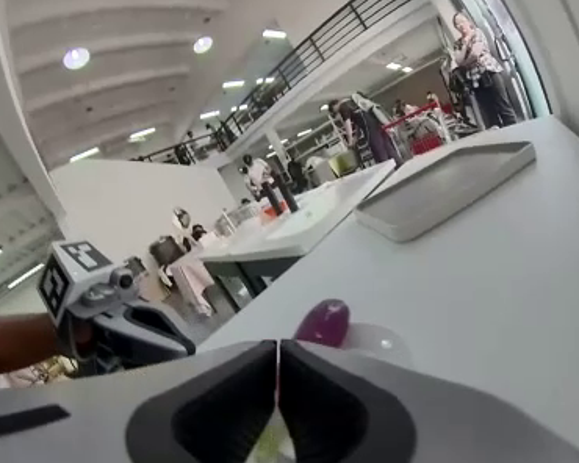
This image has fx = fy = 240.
Query: Point (151, 69) and point (432, 111): which is further from the camera?
Result: point (151, 69)
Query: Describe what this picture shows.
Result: A tilted wrist-level view shows dark gripper jaws at a white table holding a purple object and a shallow grey tray, with another gripper at the left and people in a large bright hall behind.
Query: Measure the straight-line distance from point (151, 69) to the eggplant at (323, 323).
Result: roughly 6.43 metres
Query: The eggplant at (323, 323) vs point (409, 39), which is nearer the lens?
Result: the eggplant at (323, 323)
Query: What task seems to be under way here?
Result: It looks like grippers are being used to handle items on a table, perhaps to pick up the purple object.
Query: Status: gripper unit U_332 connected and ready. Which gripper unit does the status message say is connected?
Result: The status message says unit U_332 is connected.
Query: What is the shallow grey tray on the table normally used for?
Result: A tray like that is normally used for holding or carrying things.
